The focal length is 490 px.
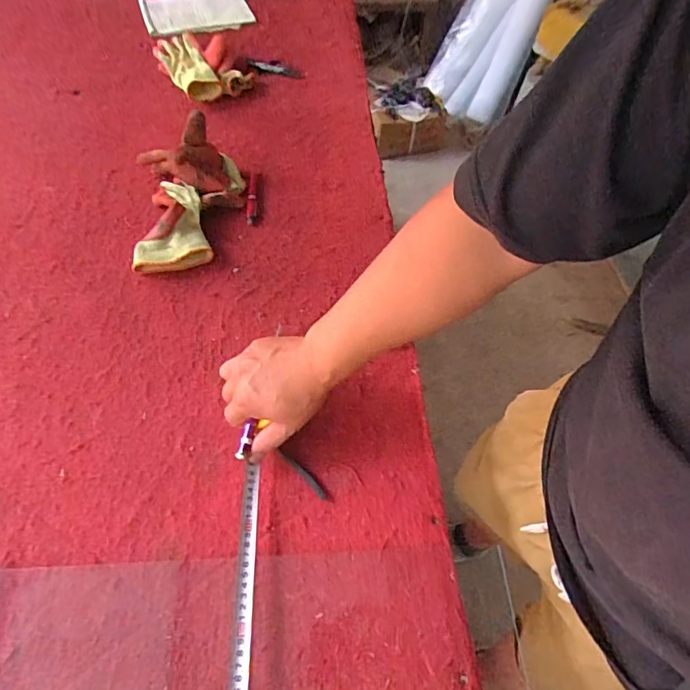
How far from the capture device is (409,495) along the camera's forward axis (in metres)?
0.58

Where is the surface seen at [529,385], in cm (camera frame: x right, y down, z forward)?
(67.0, 14.8, 177.1)

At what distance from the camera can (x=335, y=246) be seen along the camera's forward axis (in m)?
0.81

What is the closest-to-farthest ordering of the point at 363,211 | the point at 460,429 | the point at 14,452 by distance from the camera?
the point at 14,452 → the point at 363,211 → the point at 460,429

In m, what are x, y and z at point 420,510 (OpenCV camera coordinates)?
(0.089, 0.194, 0.571)

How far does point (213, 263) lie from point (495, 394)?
1215 mm

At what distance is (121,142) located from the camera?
988 millimetres

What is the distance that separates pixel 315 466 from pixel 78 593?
285 mm

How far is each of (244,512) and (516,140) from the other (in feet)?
1.50

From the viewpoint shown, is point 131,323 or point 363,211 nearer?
point 131,323

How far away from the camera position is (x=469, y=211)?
37.0cm

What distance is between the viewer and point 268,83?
1.15 metres

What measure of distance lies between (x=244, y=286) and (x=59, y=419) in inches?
12.33

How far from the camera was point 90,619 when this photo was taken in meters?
0.51

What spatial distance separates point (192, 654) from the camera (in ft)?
1.60

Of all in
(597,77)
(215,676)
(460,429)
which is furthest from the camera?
(460,429)

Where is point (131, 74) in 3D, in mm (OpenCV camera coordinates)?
(-481, -608, 1096)

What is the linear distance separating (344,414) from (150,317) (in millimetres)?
334

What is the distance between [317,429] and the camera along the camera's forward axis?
62.5 cm

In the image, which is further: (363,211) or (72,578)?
(363,211)

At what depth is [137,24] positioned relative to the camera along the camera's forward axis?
124.1cm

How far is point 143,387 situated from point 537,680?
28.49 inches

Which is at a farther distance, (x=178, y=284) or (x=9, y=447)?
(x=178, y=284)
